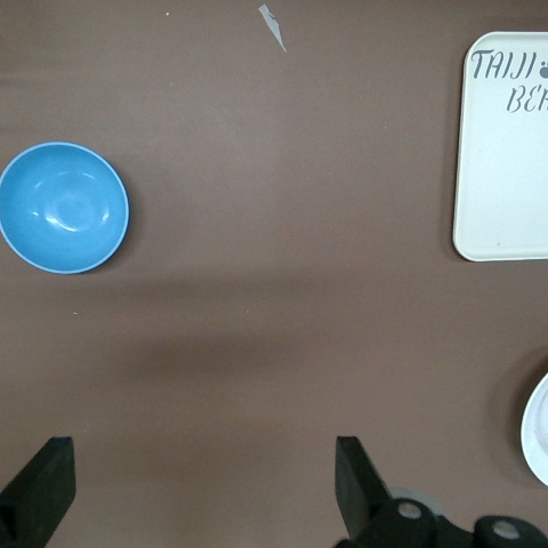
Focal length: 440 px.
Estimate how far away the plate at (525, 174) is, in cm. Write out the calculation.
True size ~ 26.4 cm
Edge pixels: (524, 32), (524, 258)
Size in the image = 258 - 32 = 226 px
Distance from the camera = focal length * true size / size in the image = 440 * 26.4 / 226 = 51.4 cm
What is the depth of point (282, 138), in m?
0.506
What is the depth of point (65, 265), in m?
0.477
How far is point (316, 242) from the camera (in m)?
0.532
